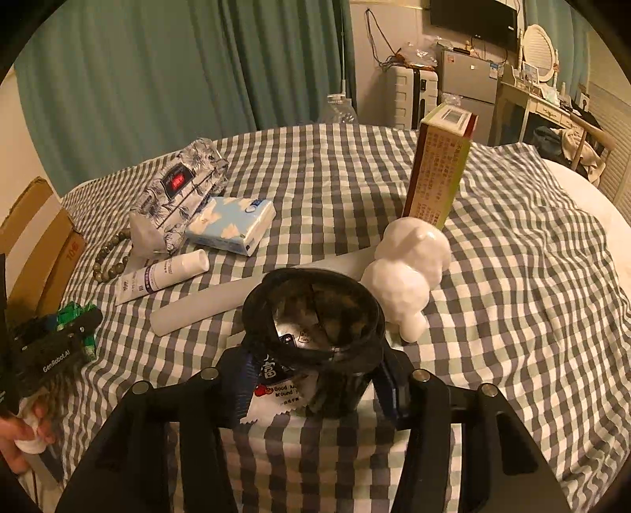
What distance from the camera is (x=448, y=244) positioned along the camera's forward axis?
0.132 metres

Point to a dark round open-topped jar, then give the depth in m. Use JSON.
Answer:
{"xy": [316, 328], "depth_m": 0.128}

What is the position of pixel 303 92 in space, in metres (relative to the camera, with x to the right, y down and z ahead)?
(-0.090, -1.304, 1.519)

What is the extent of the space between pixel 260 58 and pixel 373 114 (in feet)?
3.166

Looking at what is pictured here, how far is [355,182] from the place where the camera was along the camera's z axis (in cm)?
23.6

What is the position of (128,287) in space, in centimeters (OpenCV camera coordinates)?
(-17.8, 2.2, 18.1)

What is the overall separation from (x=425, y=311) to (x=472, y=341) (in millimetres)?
38

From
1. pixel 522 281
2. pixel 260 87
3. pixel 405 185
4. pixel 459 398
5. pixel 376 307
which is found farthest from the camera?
pixel 260 87

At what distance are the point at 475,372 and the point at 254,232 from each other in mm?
183

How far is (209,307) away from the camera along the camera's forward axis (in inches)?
6.55

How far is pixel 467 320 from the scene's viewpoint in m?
0.131

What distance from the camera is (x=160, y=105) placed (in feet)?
2.684

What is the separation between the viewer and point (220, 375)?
75mm

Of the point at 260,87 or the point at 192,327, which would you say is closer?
the point at 192,327

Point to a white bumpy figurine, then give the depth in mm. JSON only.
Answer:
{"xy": [410, 272], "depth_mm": 126}

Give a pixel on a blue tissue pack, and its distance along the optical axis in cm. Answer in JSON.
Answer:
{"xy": [233, 225], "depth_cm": 18.8}

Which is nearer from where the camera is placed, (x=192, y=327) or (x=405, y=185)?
(x=192, y=327)

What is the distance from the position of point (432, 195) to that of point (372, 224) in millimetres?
72

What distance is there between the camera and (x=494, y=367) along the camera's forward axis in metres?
0.110

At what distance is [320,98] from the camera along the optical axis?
1.531m
